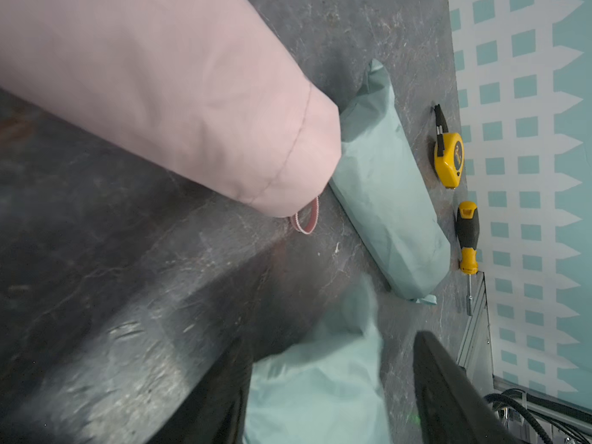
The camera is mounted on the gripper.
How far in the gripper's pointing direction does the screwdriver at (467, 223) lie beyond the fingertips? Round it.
I'd say 0.30 metres.

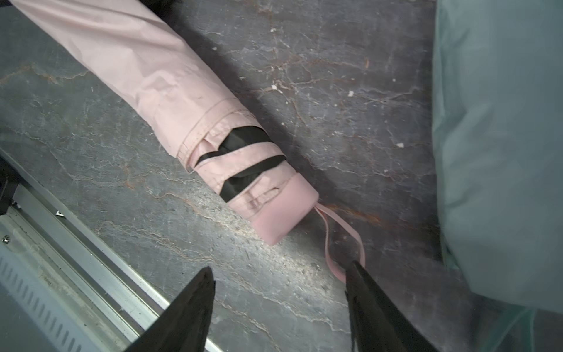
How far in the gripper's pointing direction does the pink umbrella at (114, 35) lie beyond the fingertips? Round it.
I'd say 0.11 metres.

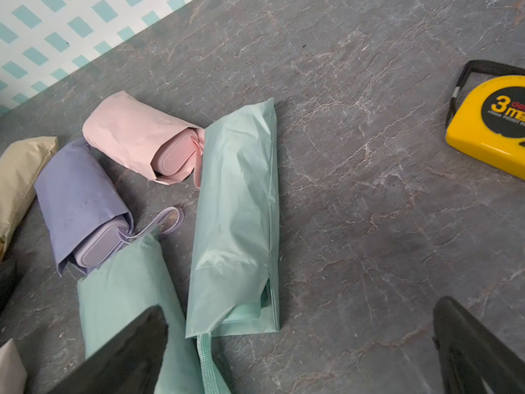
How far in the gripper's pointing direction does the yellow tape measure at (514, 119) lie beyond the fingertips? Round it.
I'd say 0.10 metres.

